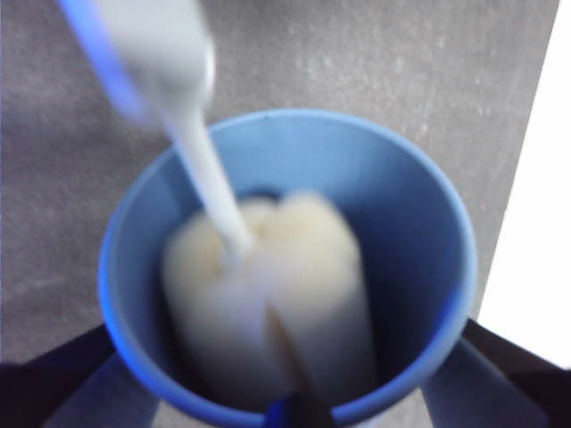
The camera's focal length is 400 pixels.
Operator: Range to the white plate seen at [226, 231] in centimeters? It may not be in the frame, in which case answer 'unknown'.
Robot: unknown
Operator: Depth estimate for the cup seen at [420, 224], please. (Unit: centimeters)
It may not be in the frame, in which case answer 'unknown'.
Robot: 9.6
